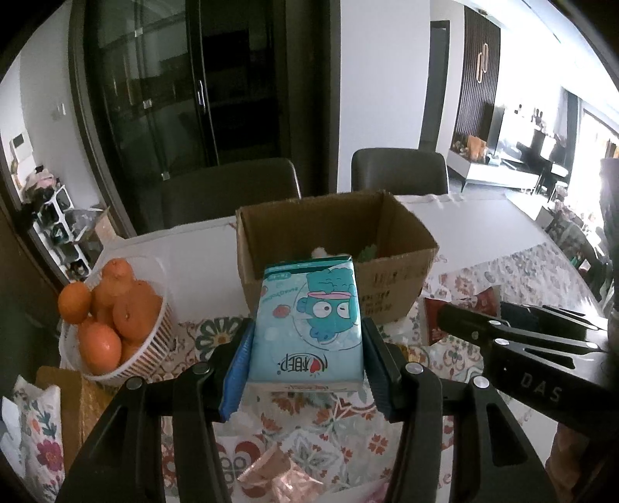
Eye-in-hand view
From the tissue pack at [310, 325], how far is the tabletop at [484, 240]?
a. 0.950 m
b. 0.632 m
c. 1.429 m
b.

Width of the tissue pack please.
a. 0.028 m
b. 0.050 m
b.

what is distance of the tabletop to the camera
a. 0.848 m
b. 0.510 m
b.

